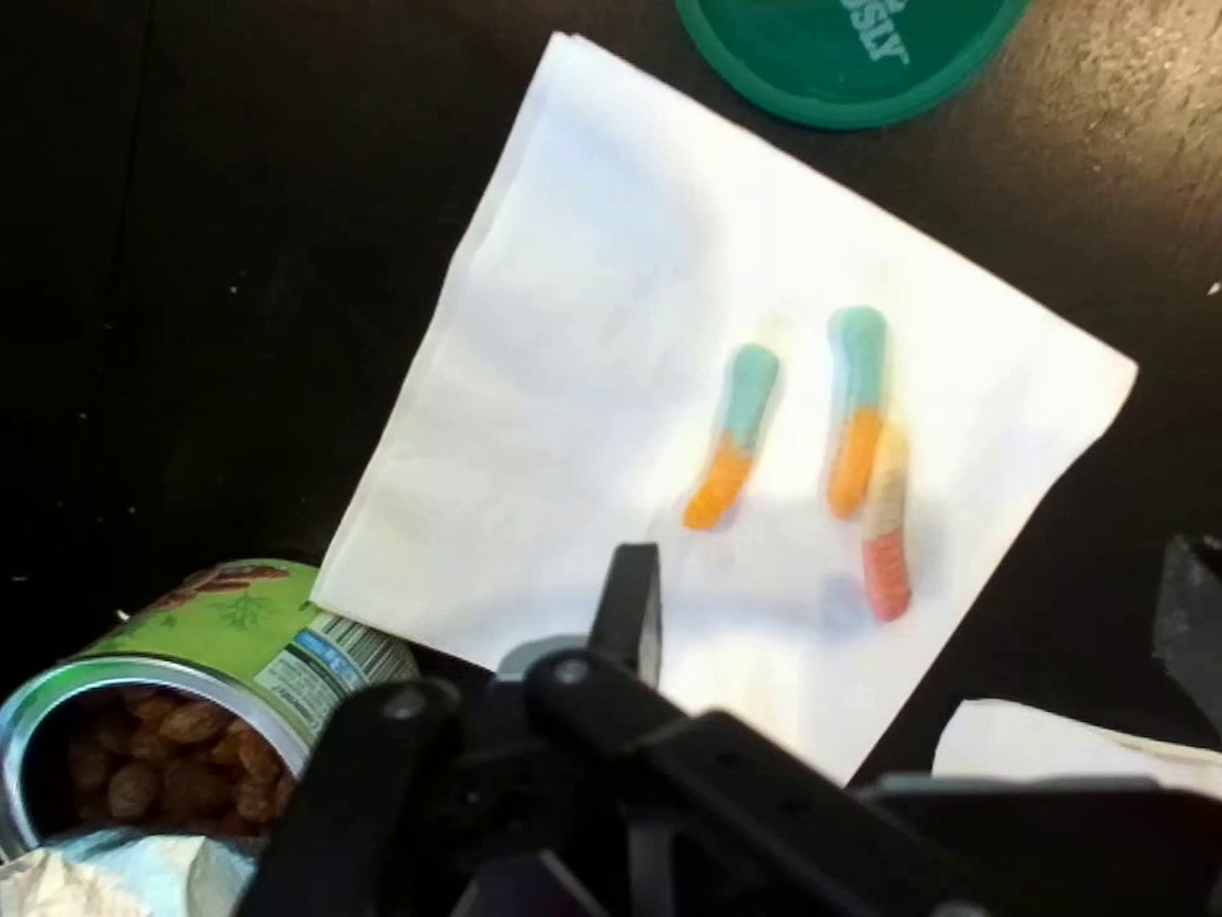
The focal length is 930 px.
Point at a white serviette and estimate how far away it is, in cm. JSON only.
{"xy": [531, 419], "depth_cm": 25.4}
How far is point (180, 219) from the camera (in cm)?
24.7
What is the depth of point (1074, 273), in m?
0.236
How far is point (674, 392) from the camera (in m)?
0.250
